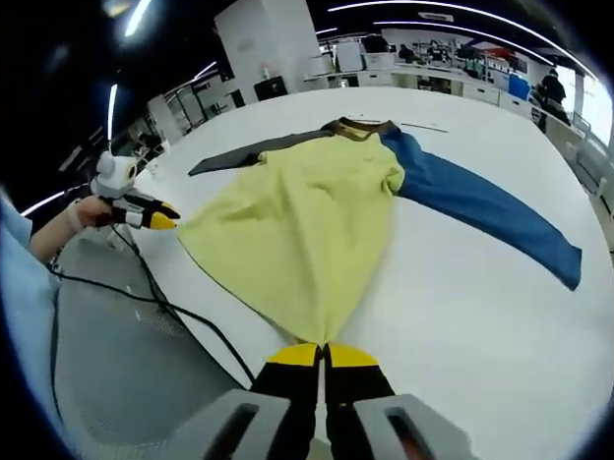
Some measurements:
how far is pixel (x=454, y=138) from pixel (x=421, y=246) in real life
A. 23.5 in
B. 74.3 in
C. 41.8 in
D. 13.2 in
D. 13.2 in
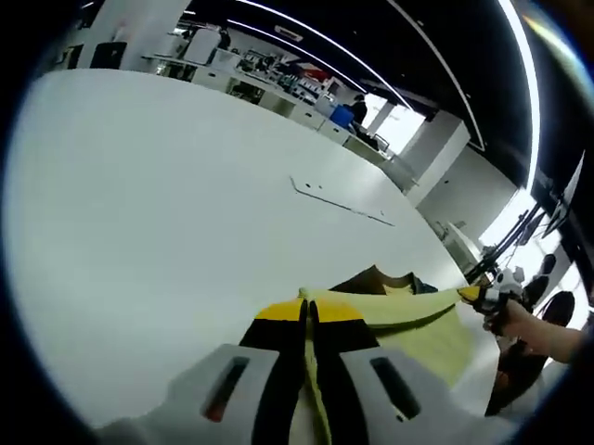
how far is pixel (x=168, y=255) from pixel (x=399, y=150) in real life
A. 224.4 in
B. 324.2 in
A. 224.4 in
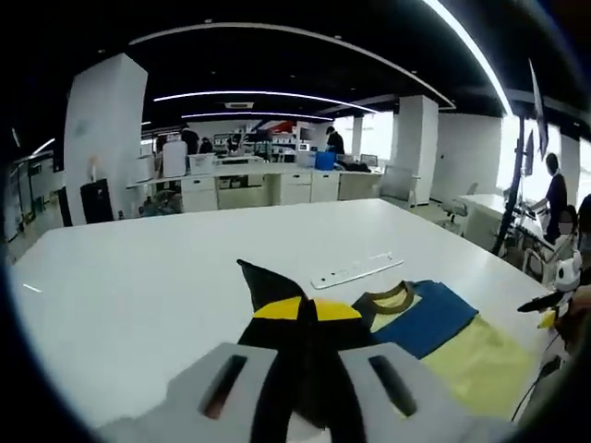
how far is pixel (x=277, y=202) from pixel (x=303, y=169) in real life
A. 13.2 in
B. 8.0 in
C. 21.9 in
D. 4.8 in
C. 21.9 in
